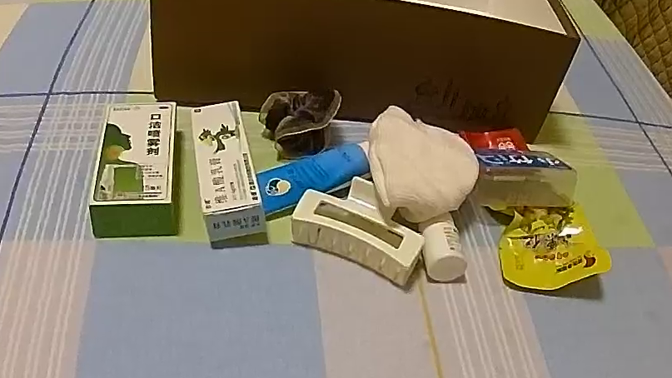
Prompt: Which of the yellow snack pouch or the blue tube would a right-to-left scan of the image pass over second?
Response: the blue tube

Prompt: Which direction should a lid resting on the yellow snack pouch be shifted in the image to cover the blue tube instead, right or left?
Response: left

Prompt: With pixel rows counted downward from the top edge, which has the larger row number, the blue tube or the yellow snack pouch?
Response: the yellow snack pouch

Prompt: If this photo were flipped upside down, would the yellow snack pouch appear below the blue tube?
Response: no

